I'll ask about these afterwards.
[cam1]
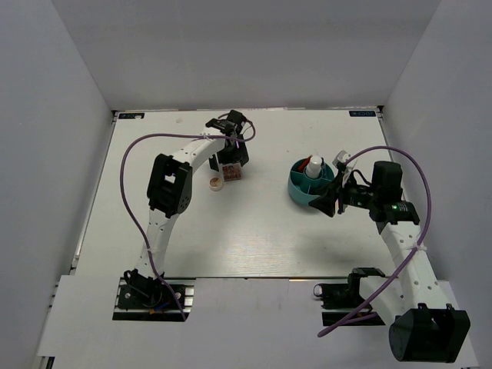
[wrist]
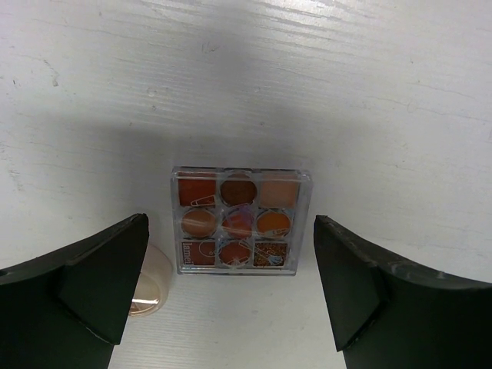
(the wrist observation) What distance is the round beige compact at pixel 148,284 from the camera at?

174 mm

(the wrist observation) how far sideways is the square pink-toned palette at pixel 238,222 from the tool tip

Right by 4 mm

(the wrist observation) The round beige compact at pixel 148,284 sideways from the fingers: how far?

Left by 47 mm

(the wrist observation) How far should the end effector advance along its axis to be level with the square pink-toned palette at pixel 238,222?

9 mm

